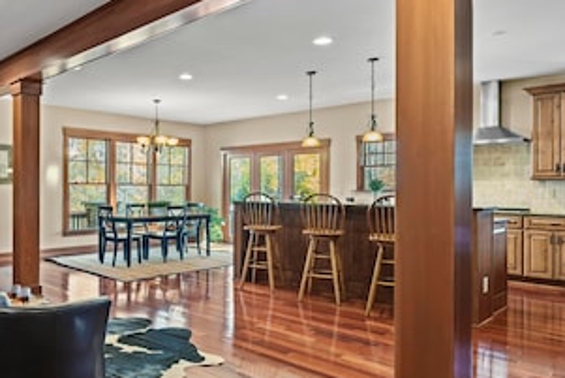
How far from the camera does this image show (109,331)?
4133mm

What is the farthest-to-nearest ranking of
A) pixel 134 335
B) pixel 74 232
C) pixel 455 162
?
pixel 74 232 → pixel 134 335 → pixel 455 162

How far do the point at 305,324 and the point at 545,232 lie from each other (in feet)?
12.2

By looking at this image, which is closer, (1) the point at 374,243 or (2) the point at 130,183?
(1) the point at 374,243

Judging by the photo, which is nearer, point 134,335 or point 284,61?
point 134,335

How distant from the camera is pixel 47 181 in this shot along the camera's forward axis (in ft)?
29.4

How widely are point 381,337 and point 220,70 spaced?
12.9 ft

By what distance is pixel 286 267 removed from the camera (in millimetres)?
6575

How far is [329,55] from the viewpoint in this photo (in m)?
6.17

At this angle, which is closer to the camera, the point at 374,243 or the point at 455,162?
the point at 455,162

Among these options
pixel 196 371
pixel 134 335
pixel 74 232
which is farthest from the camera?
pixel 74 232

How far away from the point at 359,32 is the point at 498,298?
299cm

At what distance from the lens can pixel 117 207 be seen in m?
10.2

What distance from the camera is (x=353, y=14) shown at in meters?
4.74

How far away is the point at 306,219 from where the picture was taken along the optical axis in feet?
21.0

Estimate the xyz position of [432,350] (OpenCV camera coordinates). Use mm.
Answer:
(605, 687, 2349)

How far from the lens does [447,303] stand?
2.31 m

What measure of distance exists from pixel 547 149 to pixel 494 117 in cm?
77

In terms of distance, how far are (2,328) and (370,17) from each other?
3.97 metres

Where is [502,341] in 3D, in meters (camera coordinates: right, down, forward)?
(1.73, 1.26, 4.68)

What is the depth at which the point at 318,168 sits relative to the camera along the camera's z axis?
33.6ft

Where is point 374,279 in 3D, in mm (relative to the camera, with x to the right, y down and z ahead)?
(847, 895, 5372)

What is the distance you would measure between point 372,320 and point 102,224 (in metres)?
4.60
